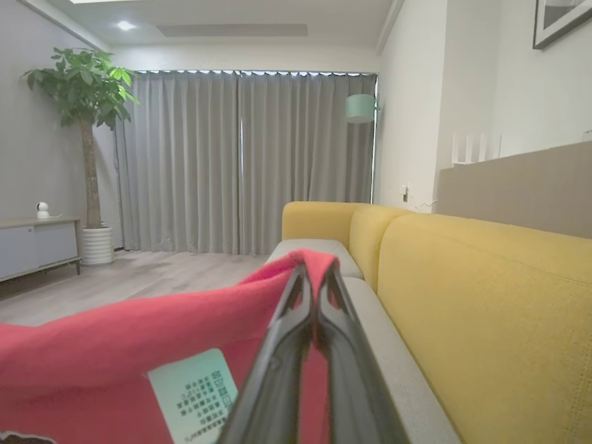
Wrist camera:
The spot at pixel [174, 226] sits 3.7 metres from the camera.
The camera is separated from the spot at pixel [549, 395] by 0.3 metres.
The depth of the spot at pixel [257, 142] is 3.5 metres.
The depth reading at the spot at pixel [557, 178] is 0.7 metres.
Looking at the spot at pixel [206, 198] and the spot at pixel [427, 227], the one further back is the spot at pixel [206, 198].
